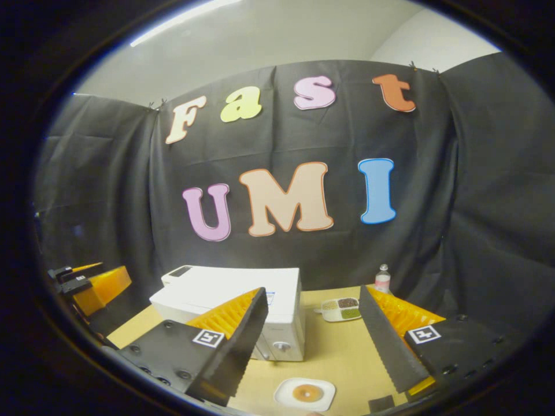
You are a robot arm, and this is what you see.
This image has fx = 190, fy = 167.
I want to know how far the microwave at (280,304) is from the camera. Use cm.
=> 38.3
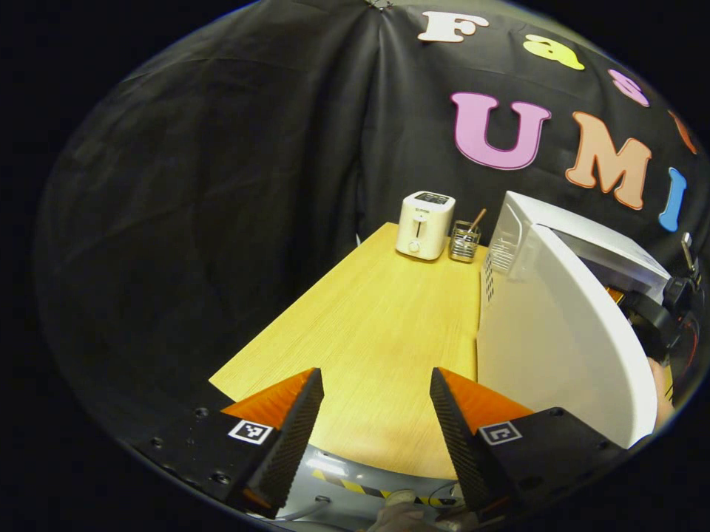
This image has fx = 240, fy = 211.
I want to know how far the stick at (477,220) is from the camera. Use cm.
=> 65.7
